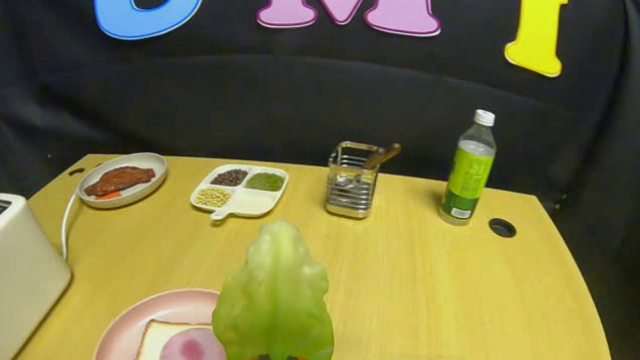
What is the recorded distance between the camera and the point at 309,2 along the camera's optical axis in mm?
580

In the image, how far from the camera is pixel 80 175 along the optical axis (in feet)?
2.362

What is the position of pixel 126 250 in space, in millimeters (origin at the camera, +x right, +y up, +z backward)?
(-311, -122, -455)

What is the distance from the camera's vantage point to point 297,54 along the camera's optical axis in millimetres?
648

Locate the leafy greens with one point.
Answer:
(274,302)

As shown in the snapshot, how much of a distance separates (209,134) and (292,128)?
8.07 inches

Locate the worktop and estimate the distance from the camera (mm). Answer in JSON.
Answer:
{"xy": [394, 275], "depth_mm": 421}

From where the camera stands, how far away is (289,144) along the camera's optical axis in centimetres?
76.3

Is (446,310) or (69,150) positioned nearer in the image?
(446,310)

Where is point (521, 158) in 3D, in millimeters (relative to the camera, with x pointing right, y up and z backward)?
(515, 83, -734)

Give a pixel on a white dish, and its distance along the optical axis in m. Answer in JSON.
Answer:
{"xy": [241, 191], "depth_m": 0.587}

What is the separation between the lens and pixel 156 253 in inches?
17.78

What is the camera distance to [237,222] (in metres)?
0.530

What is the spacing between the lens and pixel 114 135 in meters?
0.782

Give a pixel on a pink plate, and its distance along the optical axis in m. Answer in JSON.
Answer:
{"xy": [118, 342], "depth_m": 0.273}

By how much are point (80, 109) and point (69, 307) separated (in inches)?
26.81

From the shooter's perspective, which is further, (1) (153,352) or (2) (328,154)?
(2) (328,154)

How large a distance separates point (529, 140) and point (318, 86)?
0.533 meters

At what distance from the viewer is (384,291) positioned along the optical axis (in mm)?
393

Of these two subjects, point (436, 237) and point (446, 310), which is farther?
point (436, 237)

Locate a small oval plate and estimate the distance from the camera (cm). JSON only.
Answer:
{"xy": [124, 181], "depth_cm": 63.3}

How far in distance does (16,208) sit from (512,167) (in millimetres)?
983

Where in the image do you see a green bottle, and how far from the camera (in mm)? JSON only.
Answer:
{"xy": [469, 170], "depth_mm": 484}
